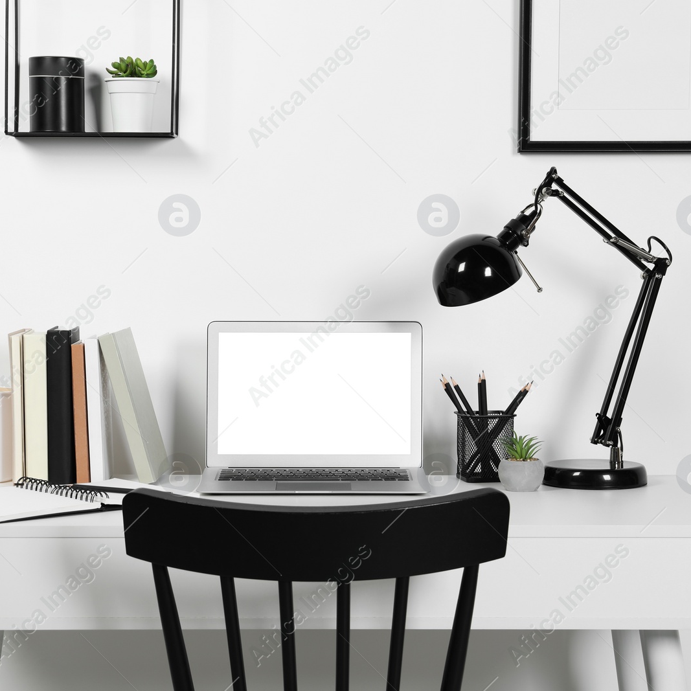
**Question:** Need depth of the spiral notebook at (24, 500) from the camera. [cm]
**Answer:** Approx. 169.6 cm

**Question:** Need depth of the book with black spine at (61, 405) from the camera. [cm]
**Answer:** Approx. 178.7 cm

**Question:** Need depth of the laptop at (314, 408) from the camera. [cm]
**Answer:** Approx. 185.1 cm

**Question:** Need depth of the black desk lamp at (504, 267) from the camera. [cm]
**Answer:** Approx. 174.1 cm

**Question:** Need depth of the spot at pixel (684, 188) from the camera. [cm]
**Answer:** Approx. 194.1 cm

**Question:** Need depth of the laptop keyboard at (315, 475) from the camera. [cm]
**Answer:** Approx. 180.2 cm

